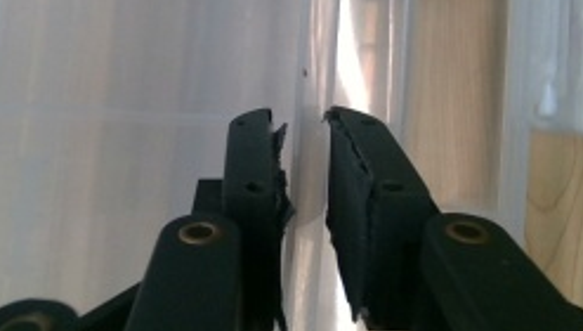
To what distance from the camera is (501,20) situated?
0.246 meters

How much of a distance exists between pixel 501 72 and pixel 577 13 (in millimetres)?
74

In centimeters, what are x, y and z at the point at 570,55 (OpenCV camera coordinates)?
(9.2, -3.7, 17.4)

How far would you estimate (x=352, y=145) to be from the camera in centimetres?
9.5

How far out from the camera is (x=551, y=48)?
150 mm

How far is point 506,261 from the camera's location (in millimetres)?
69

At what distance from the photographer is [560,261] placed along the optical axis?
0.238 metres

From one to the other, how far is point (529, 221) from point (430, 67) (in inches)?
3.30

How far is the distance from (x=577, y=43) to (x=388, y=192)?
0.132 m

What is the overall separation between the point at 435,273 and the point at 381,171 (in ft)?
0.067

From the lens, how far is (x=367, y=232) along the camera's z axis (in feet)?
0.275

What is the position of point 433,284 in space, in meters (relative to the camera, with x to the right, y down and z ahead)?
(0.019, 0.016, 0.072)

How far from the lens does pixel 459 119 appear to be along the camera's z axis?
252 millimetres

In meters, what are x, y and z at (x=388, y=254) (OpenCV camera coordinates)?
(0.015, 0.013, 0.082)

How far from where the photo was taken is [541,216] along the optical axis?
0.240m

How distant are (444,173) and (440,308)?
19.1 cm

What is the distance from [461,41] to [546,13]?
0.103m

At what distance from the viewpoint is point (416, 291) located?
0.271 ft
